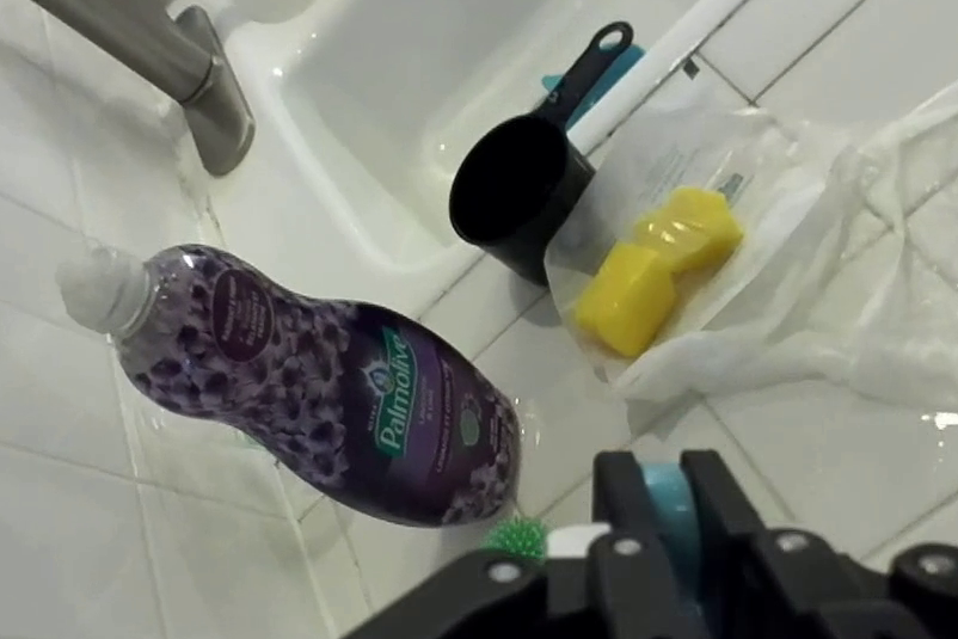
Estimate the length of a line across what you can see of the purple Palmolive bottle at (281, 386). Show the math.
True size: about 6.8 cm
Opposite edges: (253, 440), (328, 298)
Size in the image = sqrt((328 - 253)^2 + (440 - 298)^2) = 161 px
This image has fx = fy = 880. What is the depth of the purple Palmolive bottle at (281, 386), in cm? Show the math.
Distance from the camera = focal length * true size / size in the image = 880 * 6.8 / 161 = 37.2 cm
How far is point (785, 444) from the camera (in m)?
0.389
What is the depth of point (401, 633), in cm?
10.7
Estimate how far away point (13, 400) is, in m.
0.448
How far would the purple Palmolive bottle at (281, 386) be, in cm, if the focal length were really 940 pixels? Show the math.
Distance from the camera = focal length * true size / size in the image = 940 * 6.8 / 161 = 39.7 cm
